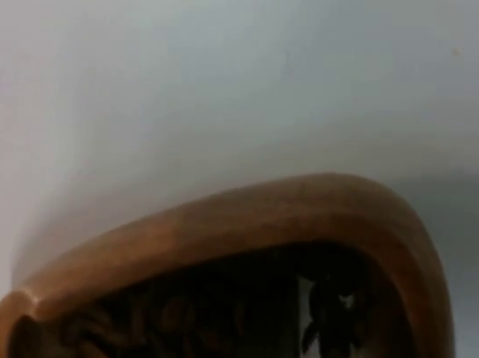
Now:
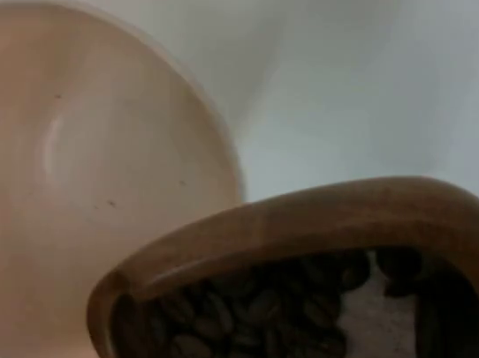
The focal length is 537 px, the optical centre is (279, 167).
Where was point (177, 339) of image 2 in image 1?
moved
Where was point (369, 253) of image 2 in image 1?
on the gripper
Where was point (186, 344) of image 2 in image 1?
moved
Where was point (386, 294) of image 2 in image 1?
moved
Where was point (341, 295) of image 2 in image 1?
moved
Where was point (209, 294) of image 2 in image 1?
moved
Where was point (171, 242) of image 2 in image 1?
on the gripper
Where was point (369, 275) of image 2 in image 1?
moved
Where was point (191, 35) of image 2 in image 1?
out of view
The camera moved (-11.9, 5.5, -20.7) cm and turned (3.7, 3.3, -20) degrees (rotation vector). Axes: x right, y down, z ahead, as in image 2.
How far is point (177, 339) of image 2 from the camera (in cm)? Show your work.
Same point in image 1: it moved, so can't triangulate
Depth by eye ≈ 12.0 cm
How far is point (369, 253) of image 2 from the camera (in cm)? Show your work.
Same point in image 1: it moves with the camera, so can't triangulate
Depth by eye ≈ 10.8 cm
